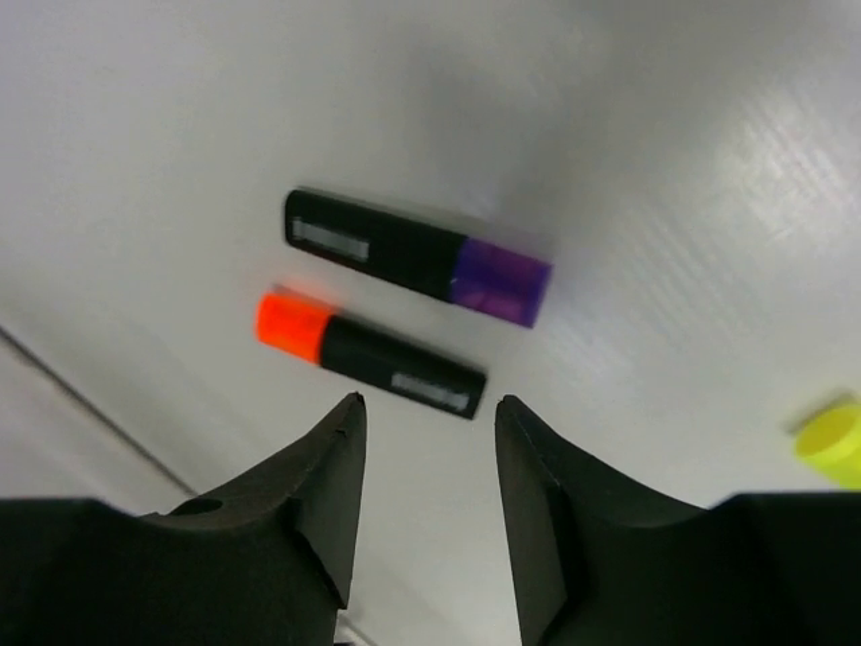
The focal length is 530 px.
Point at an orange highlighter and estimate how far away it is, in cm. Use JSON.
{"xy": [306, 329], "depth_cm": 22.8}
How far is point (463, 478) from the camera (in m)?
0.262
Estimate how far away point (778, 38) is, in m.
0.138
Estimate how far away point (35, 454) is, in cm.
39.3
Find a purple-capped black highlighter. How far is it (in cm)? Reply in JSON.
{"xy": [447, 265], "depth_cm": 18.8}
